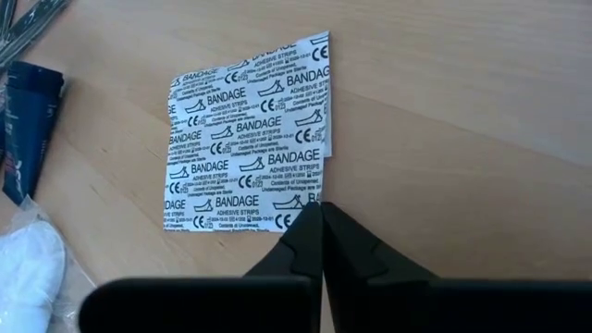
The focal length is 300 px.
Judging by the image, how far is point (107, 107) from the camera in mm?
189

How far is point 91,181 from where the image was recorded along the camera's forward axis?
0.599 ft

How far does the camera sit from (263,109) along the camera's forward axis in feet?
0.432

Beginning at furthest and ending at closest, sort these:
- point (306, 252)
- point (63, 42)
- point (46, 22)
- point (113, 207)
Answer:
point (46, 22) → point (63, 42) → point (113, 207) → point (306, 252)

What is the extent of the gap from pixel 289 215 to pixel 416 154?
0.051 meters

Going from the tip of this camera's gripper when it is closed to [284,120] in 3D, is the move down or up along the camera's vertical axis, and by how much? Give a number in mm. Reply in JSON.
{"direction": "up", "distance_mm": 37}

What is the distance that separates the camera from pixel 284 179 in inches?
4.74

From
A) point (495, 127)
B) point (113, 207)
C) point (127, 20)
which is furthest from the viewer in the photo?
point (127, 20)

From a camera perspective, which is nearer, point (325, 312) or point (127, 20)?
point (325, 312)

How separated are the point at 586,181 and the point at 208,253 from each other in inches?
5.15

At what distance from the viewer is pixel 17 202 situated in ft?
0.710

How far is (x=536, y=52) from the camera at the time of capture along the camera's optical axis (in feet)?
0.292

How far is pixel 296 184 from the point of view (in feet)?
0.386

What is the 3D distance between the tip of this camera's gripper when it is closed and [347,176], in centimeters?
1.7

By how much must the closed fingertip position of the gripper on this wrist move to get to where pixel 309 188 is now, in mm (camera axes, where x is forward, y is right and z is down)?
(5, -5, -10)

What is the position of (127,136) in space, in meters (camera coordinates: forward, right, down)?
(0.174, -0.097, -0.017)

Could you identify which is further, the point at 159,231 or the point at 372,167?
the point at 159,231

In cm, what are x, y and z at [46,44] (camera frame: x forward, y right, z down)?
(25.0, -20.7, -10.1)

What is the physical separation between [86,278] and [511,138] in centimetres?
20.9

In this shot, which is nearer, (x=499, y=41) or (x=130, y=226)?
(x=499, y=41)

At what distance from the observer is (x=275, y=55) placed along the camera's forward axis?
5.28 inches

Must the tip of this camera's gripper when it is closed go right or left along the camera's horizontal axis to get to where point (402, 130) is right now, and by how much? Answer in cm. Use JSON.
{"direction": "right", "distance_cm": 2.7}

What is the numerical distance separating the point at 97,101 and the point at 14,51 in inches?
6.65

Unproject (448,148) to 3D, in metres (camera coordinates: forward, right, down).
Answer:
(0.095, 0.049, -0.005)

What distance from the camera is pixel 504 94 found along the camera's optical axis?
9.1cm

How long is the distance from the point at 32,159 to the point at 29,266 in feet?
0.270

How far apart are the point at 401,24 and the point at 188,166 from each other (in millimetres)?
111
